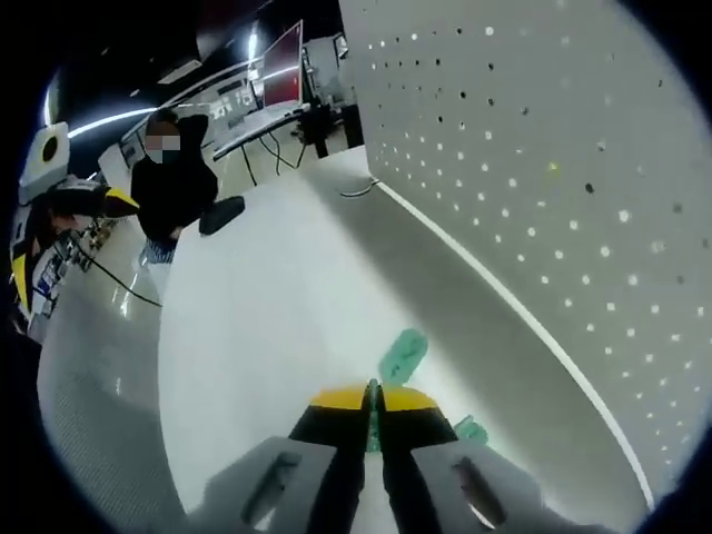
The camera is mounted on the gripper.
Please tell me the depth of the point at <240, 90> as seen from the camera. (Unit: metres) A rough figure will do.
The point at <240, 90> is at a depth of 3.52 m.

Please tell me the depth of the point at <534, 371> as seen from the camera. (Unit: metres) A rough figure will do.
The point at <534, 371> is at a depth of 0.14 m.

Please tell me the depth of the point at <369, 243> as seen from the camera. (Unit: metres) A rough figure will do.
The point at <369, 243> is at a depth of 0.26 m.

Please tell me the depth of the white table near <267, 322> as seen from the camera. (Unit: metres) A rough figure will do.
The white table near <267, 322> is at a depth of 0.21 m.

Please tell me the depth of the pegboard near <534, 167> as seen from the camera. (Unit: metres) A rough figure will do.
The pegboard near <534, 167> is at a depth of 0.11 m.

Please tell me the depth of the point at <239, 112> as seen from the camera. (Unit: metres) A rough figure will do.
The point at <239, 112> is at a depth of 3.81 m.

